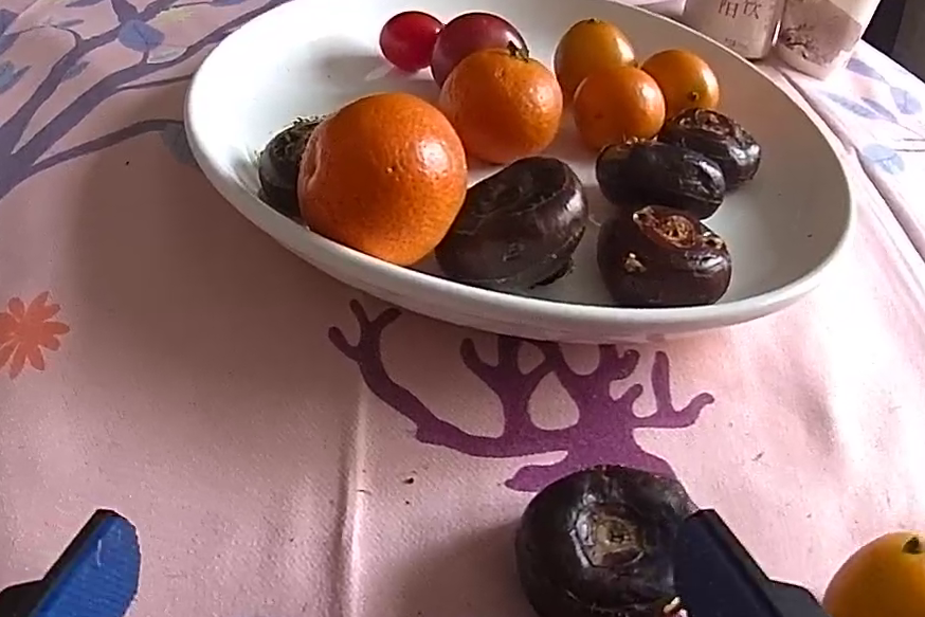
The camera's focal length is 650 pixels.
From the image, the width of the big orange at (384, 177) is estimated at 4.2 cm.
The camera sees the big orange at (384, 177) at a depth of 15.0 cm.
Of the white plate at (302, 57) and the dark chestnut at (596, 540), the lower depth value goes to the dark chestnut.
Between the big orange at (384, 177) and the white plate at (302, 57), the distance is 15.5 cm.
